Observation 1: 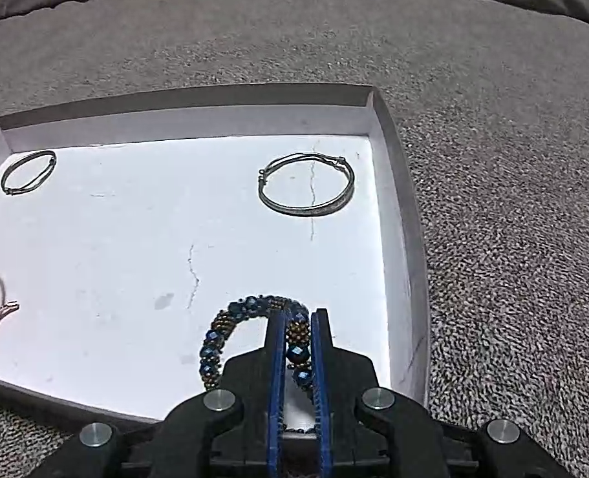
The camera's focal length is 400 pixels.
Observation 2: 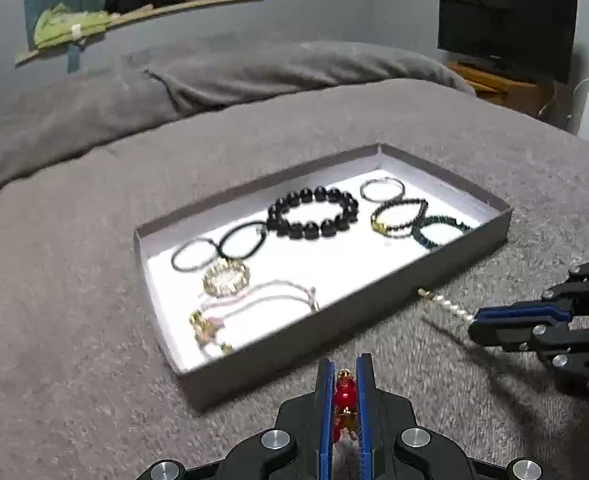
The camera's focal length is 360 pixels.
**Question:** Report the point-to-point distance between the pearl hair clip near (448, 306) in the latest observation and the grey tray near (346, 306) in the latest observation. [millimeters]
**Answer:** Around 74 mm.

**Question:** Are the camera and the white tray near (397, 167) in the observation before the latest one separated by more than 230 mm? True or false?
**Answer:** false

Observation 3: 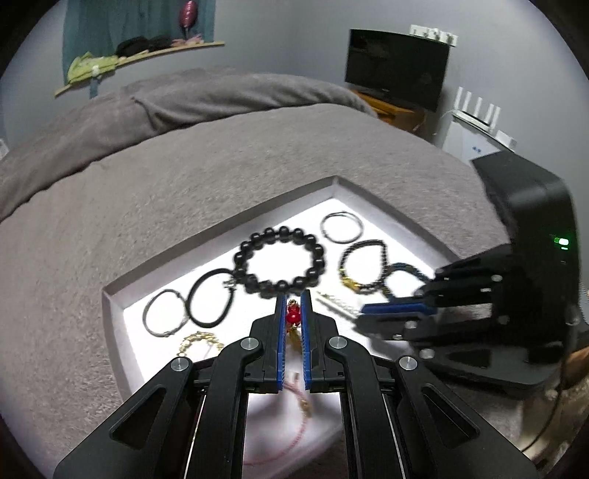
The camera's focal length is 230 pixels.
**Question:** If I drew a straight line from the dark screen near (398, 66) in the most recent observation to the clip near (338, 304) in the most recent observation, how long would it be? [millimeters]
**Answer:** About 1475 mm apart.

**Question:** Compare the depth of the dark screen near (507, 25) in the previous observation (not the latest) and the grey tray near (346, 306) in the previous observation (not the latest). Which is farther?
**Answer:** The dark screen is further away.

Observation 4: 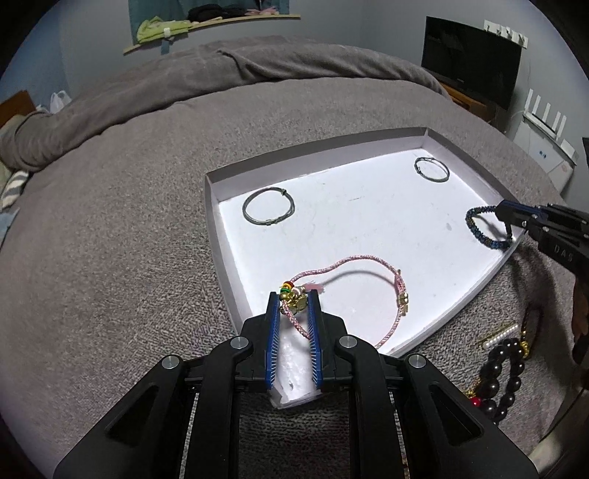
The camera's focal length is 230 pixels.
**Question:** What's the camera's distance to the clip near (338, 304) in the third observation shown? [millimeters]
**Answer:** It's 190 mm away.

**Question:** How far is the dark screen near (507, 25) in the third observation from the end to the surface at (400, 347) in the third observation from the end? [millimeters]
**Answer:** Roughly 1571 mm in a straight line.

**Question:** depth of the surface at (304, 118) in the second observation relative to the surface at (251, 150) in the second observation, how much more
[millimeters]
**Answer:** That's about 114 mm.

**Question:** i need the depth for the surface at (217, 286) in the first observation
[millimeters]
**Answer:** 171 mm or so.

